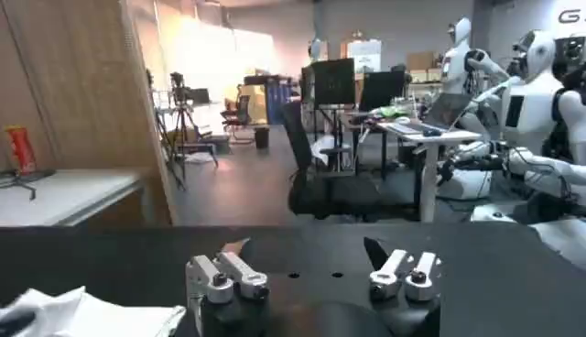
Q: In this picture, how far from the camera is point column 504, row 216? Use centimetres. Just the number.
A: 177
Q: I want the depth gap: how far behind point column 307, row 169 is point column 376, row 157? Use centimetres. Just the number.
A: 253
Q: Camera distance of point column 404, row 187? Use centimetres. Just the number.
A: 315
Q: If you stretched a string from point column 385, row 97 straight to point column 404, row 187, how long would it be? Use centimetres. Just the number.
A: 144
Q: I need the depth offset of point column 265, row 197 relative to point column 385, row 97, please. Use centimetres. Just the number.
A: -79
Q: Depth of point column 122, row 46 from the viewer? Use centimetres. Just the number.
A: 133
